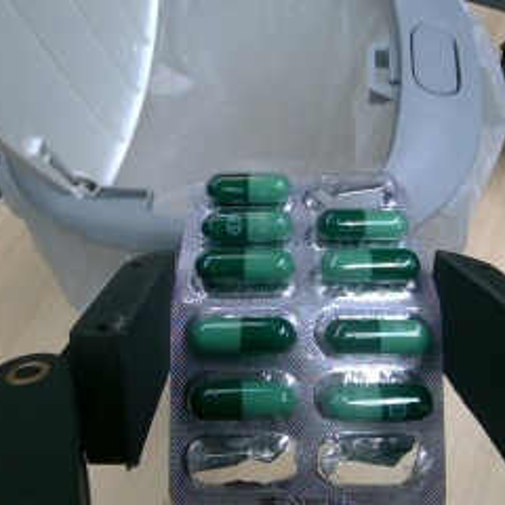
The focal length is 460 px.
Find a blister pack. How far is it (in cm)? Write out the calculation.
Pixel: (308, 346)
Edges: (171, 338), (438, 338)
Span in the image = 438 − 171 = 267 px
Real span ≈ 5.1 cm
Distance = focal length × real span ÷ span in the image = 460 × 5.1 ÷ 267 = 8.8 cm
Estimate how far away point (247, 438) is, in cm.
8.0
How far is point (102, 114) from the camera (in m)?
0.20
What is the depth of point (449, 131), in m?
0.18
